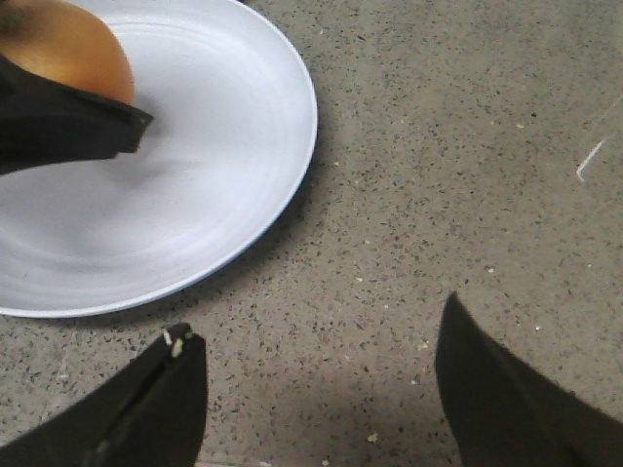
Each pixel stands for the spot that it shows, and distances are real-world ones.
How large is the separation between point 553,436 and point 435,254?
0.19m

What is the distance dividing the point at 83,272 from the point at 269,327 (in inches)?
3.70

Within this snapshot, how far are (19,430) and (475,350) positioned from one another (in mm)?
198

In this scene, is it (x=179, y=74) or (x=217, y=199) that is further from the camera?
(x=179, y=74)

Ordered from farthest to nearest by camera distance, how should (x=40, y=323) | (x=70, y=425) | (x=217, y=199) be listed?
(x=217, y=199) > (x=40, y=323) > (x=70, y=425)

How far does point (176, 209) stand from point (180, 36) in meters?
0.13

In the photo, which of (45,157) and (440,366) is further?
(45,157)

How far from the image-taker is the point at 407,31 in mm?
339

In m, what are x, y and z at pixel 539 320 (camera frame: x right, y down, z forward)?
(0.111, 0.042, 0.238)

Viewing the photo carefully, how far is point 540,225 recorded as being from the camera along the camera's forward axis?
26.5 cm

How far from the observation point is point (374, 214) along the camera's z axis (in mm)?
263

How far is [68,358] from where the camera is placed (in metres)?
0.22

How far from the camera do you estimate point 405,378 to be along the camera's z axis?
0.22m

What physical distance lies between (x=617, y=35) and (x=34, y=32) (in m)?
0.37

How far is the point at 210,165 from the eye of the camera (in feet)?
0.89

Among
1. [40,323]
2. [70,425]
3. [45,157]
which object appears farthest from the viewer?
[40,323]

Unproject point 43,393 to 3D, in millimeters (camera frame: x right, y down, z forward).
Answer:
(-117, 70, 212)

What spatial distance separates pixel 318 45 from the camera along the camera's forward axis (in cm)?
32.9

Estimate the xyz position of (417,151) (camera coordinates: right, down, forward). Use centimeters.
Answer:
(6.3, -4.9, 28.6)

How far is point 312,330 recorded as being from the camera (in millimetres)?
229

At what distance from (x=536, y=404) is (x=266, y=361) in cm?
15.9

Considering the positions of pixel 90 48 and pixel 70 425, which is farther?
pixel 90 48

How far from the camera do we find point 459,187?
27.4 cm
